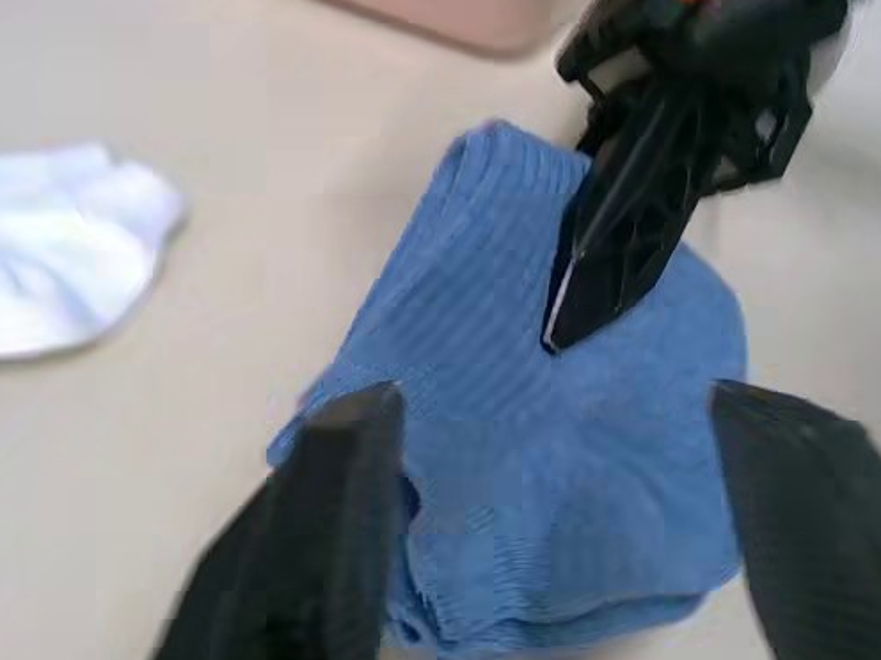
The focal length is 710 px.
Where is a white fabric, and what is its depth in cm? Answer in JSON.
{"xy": [45, 242], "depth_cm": 19.6}
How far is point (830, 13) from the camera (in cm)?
14.8
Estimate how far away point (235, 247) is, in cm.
21.8
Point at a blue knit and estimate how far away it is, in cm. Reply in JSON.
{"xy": [567, 522], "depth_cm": 14.4}
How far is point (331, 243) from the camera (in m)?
0.224
